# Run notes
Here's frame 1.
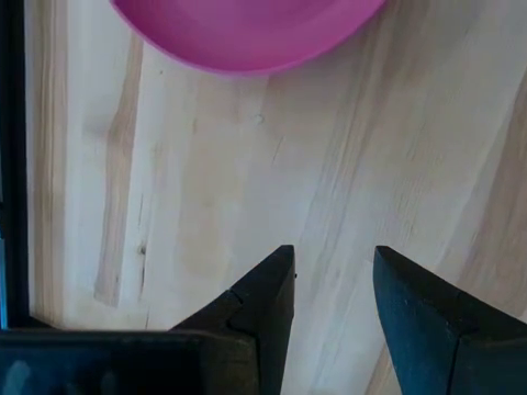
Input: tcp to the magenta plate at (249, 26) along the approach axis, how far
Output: 12.7 centimetres
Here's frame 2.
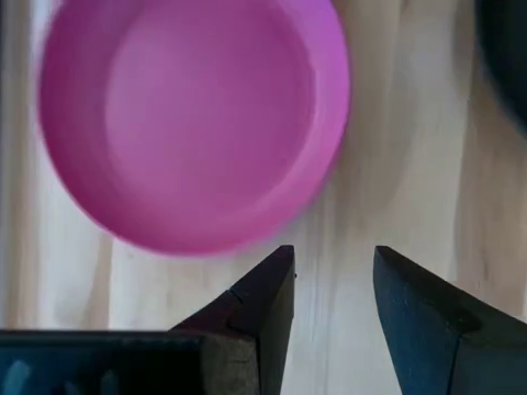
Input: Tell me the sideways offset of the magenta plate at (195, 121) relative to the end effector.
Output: left 8.2 centimetres
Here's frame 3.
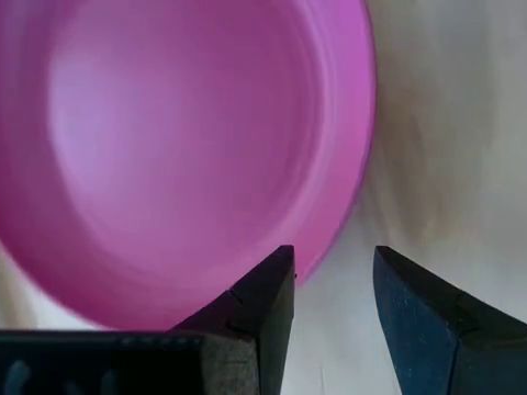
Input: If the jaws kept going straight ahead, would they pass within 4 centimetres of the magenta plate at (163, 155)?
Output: no
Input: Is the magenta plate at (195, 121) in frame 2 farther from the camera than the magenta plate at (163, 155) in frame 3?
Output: yes
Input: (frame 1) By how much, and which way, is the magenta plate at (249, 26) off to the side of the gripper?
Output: left 4.3 centimetres
